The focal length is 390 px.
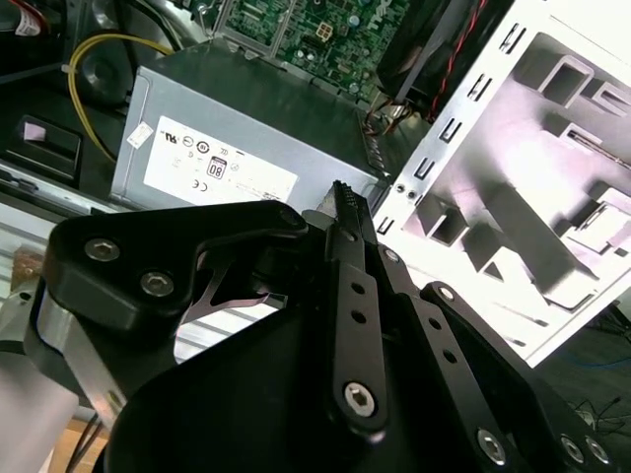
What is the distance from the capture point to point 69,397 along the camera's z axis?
409 mm

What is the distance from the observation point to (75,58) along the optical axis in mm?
262

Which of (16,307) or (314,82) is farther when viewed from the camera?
(16,307)

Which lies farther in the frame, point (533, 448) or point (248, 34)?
point (248, 34)

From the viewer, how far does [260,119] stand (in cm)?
20.4

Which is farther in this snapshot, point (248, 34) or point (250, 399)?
point (248, 34)

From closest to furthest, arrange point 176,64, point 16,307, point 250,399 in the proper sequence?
point 250,399 < point 176,64 < point 16,307

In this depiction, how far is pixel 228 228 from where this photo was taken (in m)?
0.101

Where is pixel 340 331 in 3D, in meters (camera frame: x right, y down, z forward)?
(0.005, 0.019, 0.077)

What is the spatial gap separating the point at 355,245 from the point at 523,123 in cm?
30.2

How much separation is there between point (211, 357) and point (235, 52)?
275 mm

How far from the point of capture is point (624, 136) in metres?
0.347

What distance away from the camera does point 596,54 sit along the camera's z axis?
1.028 feet

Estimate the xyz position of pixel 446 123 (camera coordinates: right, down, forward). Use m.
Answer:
(0.062, -0.051, 0.183)

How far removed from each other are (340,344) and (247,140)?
15.5 cm

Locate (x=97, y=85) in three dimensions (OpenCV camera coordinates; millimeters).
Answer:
(-190, -130, 338)

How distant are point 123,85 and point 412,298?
1.109 ft

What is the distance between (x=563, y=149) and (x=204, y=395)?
39.7cm

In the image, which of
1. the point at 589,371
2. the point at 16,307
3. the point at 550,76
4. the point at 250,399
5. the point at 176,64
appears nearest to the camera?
the point at 250,399

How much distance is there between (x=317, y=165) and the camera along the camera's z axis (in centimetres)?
21.1

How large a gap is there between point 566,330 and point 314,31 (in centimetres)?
46.1

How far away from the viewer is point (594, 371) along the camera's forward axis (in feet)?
5.739

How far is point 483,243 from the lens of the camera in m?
0.393
